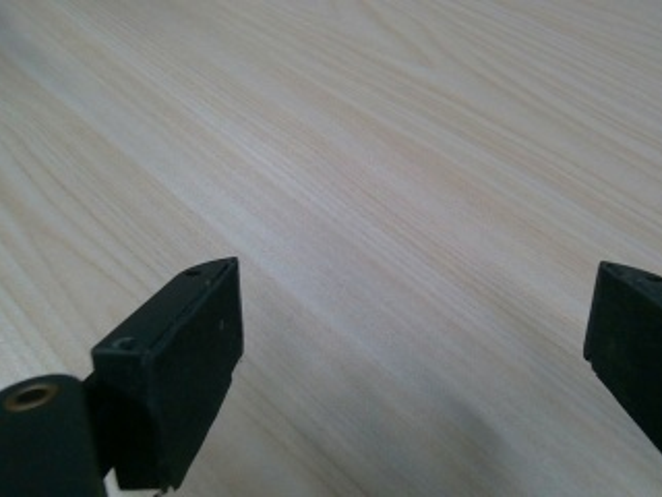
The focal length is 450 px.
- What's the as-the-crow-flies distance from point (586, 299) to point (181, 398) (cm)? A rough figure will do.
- My estimate is 13 cm.
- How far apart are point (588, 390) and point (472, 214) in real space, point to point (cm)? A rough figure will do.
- Approximately 7 cm.
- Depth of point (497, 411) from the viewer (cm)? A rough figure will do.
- About 12 cm from the camera.
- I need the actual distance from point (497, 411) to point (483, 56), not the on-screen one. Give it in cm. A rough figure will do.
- It's about 17 cm.
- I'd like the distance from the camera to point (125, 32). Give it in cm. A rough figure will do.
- About 21 cm from the camera.
